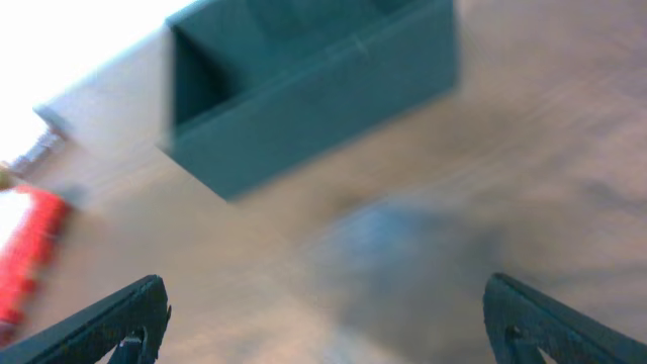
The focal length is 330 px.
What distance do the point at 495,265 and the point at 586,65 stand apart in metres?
0.153

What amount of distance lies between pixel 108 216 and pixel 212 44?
0.635 ft

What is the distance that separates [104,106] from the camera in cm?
43.3

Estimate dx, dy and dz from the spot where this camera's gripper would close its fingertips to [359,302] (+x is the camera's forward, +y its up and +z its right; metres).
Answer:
(0.095, -0.036, 0.023)

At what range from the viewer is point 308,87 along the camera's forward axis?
20.3 cm

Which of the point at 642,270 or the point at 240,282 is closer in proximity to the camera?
the point at 642,270

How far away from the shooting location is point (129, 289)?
81 millimetres

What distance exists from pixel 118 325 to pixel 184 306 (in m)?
0.174

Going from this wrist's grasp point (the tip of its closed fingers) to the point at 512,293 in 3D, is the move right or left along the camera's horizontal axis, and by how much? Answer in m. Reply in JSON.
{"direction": "right", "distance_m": 0.049}

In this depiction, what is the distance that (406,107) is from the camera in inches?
9.65

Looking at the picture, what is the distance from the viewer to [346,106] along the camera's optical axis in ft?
0.740

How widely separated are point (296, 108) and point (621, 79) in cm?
20.3

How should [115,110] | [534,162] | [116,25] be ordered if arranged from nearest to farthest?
1. [534,162]
2. [115,110]
3. [116,25]

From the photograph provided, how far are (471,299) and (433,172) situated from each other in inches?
3.20

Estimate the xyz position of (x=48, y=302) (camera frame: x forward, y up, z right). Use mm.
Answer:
(281, -106, -236)

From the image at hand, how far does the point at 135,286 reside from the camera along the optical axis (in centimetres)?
8.3

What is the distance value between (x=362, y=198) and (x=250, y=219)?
87 millimetres

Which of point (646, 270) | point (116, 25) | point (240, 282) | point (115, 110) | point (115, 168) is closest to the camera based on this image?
point (646, 270)

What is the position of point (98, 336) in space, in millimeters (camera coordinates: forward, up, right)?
(67, -32, -46)

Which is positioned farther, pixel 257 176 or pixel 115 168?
pixel 115 168

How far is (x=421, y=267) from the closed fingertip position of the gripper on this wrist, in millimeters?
111

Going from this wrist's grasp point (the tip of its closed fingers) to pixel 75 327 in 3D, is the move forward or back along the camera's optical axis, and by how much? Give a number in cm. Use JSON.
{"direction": "back", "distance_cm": 3.1}

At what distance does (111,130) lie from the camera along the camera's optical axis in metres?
0.394

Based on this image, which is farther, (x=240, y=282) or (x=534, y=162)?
(x=240, y=282)

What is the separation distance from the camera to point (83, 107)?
1.490 ft

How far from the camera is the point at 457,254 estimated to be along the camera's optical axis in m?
0.184

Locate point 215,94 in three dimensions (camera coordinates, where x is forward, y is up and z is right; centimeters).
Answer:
(31.3, 8.2, -10.0)
